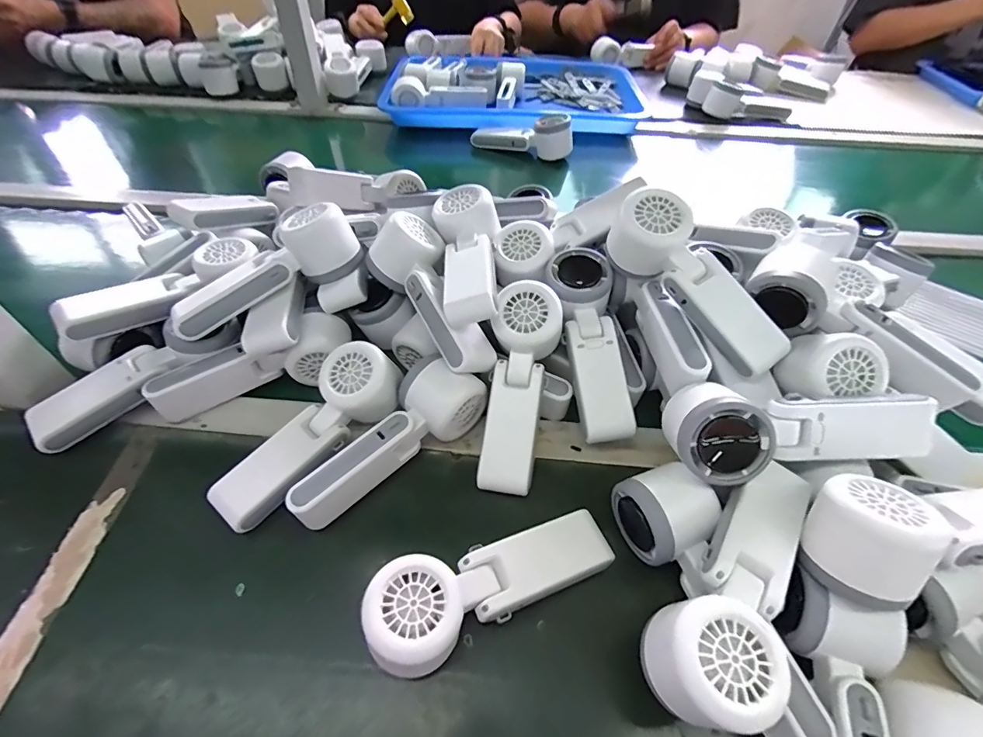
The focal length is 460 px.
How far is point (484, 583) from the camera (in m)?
0.276
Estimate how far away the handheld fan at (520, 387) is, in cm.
36.9
